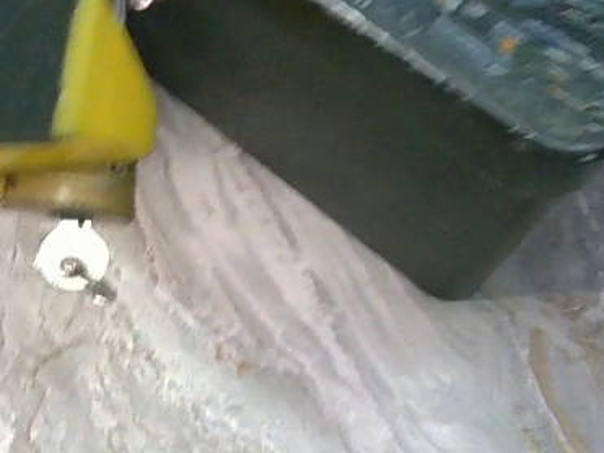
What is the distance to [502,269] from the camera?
7.74 inches

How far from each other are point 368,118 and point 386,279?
64 mm

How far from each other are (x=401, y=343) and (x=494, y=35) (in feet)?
0.307

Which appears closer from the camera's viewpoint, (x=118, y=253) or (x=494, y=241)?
(x=494, y=241)

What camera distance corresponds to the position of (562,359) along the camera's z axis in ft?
0.607

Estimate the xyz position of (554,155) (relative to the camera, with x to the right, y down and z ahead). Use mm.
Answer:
(44, -12, 113)

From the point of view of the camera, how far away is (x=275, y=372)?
0.179m

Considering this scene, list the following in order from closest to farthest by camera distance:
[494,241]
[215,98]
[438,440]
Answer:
[494,241]
[438,440]
[215,98]

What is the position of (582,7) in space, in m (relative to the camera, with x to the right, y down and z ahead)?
(0.056, -0.044, 0.128)

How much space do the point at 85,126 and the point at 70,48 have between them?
0.015 metres

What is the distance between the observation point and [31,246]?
19.2 cm

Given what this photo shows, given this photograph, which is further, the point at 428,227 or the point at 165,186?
the point at 165,186

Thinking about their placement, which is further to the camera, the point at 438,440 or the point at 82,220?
the point at 438,440

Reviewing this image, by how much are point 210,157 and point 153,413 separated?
83mm

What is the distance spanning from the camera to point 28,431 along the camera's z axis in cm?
16.9

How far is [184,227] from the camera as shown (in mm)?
198

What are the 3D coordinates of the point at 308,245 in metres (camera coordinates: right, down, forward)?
(0.002, 0.006, 0.197)

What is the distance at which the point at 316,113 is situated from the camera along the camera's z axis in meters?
0.160

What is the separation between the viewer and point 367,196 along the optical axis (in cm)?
17.3

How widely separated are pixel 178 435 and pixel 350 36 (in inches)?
4.42

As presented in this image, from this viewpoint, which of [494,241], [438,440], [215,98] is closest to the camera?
[494,241]

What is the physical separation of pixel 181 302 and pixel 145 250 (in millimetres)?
21

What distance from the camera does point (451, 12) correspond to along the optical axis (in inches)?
4.97
